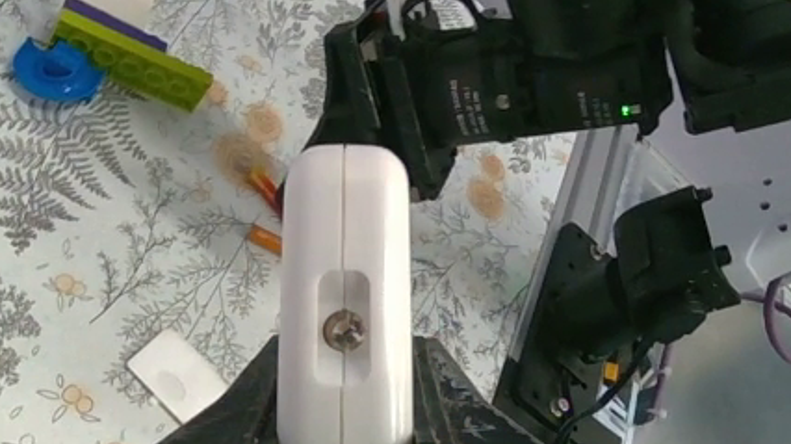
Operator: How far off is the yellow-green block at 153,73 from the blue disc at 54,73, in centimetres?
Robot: roughly 5.7 centimetres
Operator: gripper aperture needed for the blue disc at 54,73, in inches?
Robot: roughly 2.0 inches
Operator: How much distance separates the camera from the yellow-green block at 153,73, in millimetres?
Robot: roughly 489 millimetres
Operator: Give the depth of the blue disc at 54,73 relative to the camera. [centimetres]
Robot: roughly 46.2 centimetres
